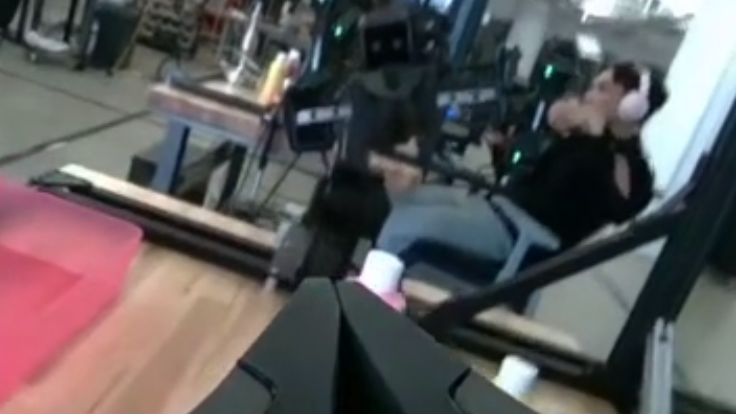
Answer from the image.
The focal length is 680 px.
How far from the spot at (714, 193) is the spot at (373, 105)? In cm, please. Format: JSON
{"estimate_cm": 42.1}
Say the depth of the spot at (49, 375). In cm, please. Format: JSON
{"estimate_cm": 49.6}
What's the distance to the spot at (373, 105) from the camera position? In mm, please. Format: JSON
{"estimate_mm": 579}
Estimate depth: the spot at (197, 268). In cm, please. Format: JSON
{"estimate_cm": 78.3}
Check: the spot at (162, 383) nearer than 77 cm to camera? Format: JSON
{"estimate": true}
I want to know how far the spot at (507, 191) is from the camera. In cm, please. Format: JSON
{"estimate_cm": 224.6}
